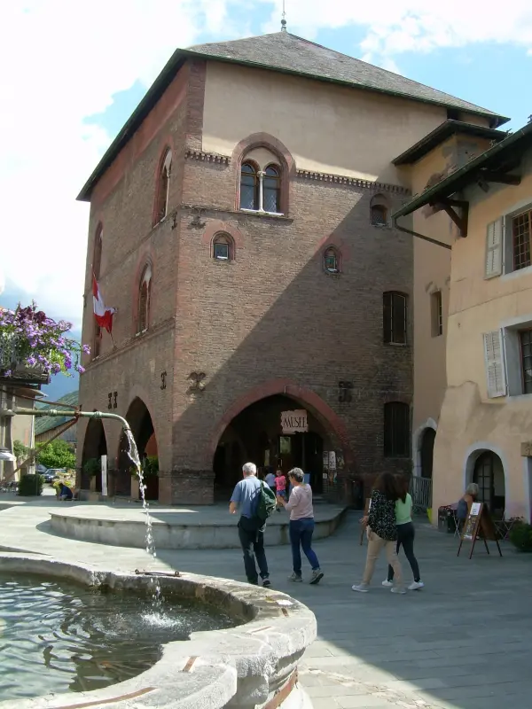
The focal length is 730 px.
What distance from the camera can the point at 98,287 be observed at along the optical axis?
3000 cm

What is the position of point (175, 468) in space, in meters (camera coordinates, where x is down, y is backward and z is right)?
(3.26, -20.80, -2.60)

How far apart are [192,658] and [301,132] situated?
2182 centimetres

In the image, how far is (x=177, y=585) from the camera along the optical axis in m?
6.46

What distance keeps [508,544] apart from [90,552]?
7835 millimetres

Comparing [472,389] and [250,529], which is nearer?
[250,529]

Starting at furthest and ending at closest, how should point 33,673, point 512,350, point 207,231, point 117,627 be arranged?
point 207,231, point 512,350, point 117,627, point 33,673

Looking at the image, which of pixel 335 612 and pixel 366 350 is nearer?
pixel 335 612

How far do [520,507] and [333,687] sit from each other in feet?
33.2

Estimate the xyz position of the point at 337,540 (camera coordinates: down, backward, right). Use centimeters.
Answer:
(387, -1512, 149)

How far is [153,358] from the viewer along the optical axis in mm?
23125

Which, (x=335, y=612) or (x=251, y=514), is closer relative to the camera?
(x=335, y=612)

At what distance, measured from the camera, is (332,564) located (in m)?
11.5

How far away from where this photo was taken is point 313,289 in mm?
23141

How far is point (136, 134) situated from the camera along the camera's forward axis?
2739cm

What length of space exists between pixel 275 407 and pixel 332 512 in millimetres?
8942

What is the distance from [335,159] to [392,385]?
768 cm

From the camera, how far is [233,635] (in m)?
4.19

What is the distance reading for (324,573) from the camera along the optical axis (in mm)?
10539

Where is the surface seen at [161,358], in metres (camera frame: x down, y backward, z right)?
(0.12, -22.39, -3.21)

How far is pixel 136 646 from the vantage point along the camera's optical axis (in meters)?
5.48

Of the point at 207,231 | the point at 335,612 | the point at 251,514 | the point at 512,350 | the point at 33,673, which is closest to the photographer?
the point at 33,673

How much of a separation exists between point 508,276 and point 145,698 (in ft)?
46.2
